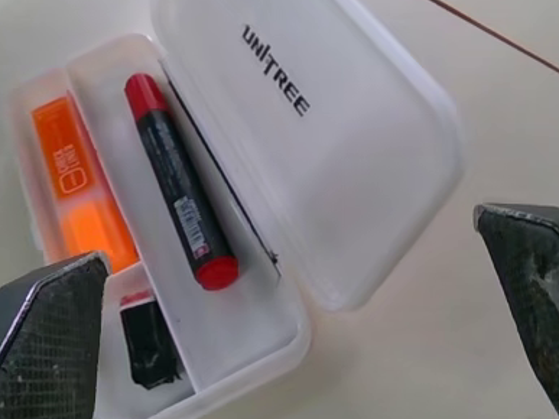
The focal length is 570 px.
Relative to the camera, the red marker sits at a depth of 22.5 cm.
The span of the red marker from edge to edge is 1.6 cm.
